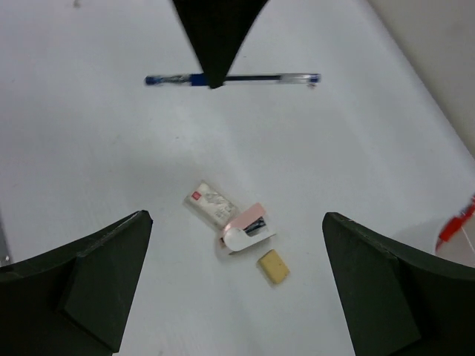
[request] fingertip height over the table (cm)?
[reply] The tips are 18 cm up.
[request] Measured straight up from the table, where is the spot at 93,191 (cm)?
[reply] Its height is 0 cm.
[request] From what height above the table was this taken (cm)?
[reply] It's 32 cm up.
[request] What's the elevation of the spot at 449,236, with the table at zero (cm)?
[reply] Its height is 9 cm.
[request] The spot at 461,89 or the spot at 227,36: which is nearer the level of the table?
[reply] It's the spot at 461,89.
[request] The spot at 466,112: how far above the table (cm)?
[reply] It's 3 cm up.
